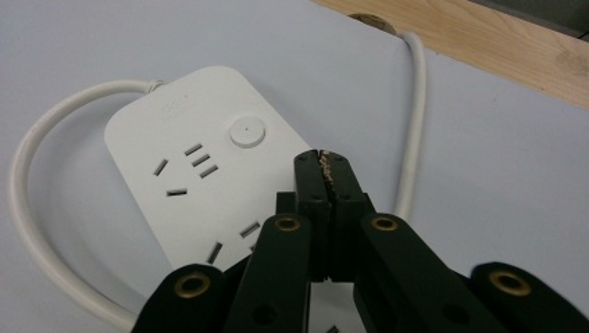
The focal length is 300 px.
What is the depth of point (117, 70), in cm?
18.3
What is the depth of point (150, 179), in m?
0.116
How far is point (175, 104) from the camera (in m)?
0.134
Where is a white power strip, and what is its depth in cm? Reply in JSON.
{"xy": [209, 188], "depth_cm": 11.4}
